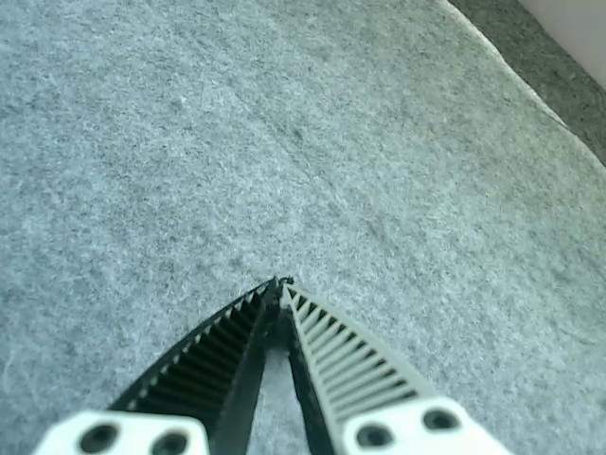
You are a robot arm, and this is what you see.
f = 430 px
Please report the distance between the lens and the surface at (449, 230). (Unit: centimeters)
23.4 centimeters.
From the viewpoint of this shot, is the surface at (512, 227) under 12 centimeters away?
No.
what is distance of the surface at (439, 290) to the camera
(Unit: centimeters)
21.5 centimeters.
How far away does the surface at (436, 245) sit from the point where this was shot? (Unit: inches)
8.9 inches.
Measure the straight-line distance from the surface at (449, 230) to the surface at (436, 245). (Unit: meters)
0.014 meters.
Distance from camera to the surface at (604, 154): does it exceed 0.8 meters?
No.
